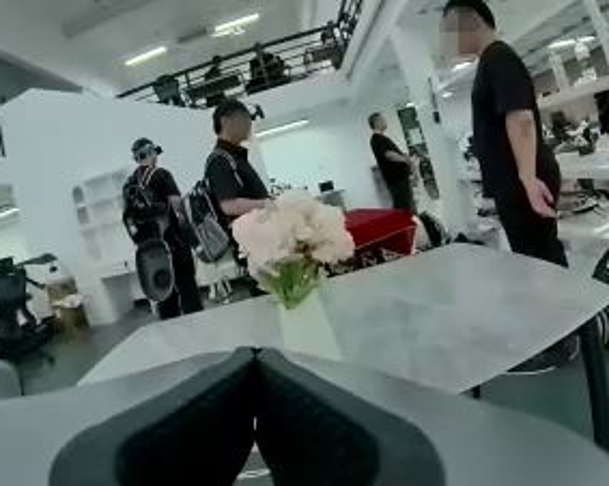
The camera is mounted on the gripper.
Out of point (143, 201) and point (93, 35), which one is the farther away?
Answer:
point (93, 35)
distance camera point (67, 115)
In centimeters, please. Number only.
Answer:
349
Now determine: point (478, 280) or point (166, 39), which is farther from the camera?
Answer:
point (166, 39)
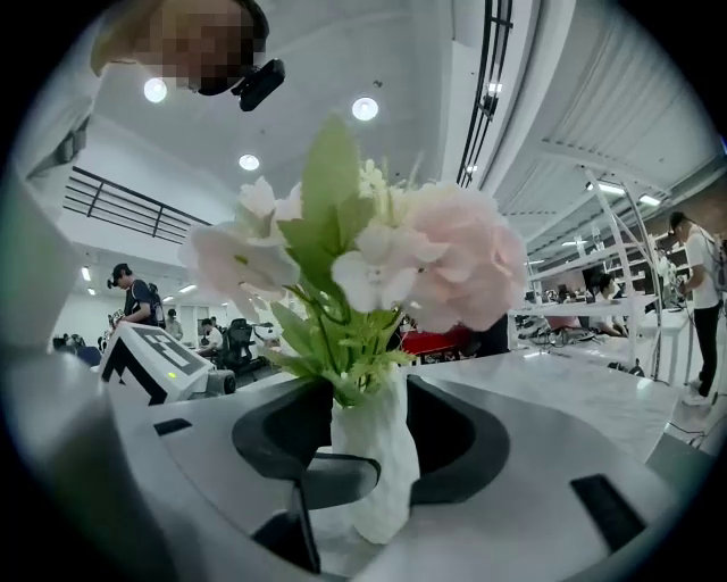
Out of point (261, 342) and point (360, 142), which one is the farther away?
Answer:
point (360, 142)
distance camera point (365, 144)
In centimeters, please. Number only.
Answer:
430
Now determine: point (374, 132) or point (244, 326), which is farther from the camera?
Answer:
point (374, 132)
